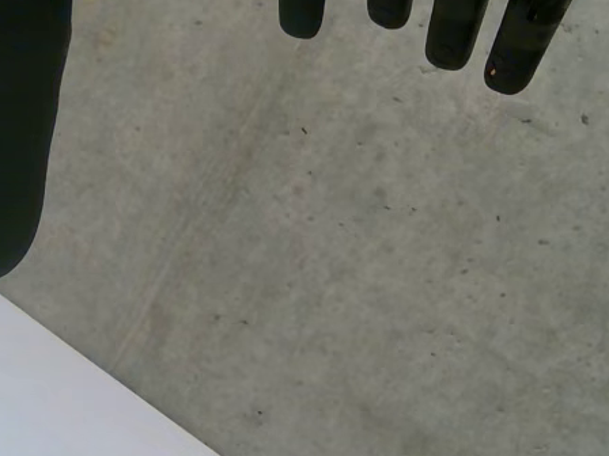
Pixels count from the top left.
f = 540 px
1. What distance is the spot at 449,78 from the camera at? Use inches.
I'd estimate 26.3 inches.
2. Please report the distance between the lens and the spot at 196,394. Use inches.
28.5 inches from the camera.
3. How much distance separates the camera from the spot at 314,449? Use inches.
27.2 inches.
